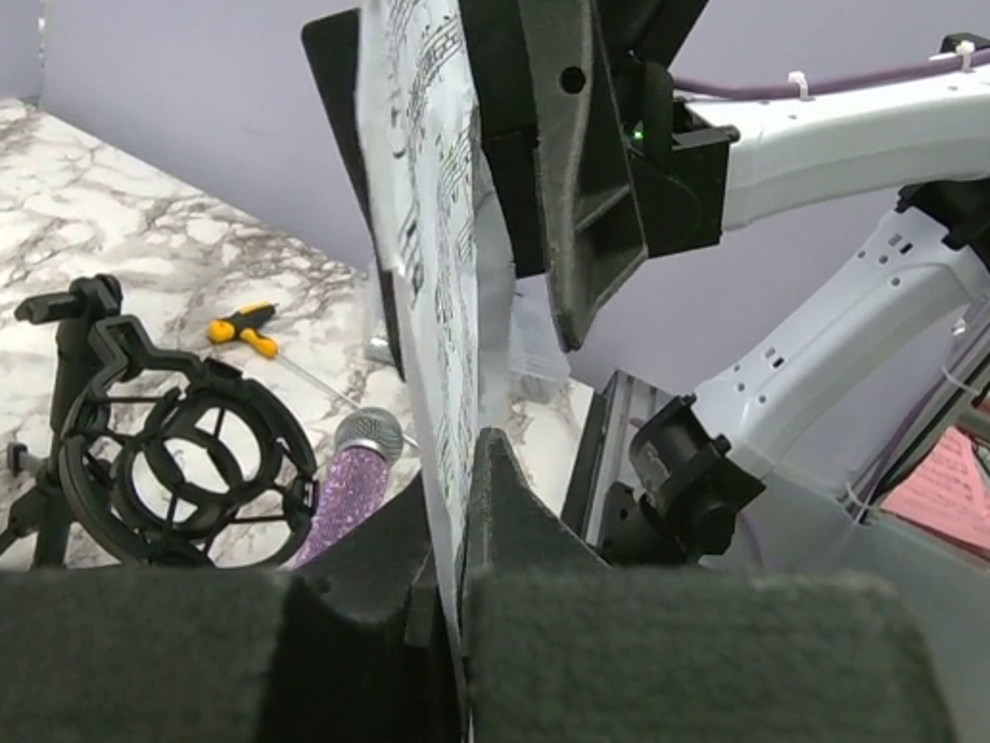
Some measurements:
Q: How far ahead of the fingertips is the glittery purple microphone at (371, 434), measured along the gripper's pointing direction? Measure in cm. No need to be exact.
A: 22 cm from the fingertips.
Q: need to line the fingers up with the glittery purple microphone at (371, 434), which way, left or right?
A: That's left.
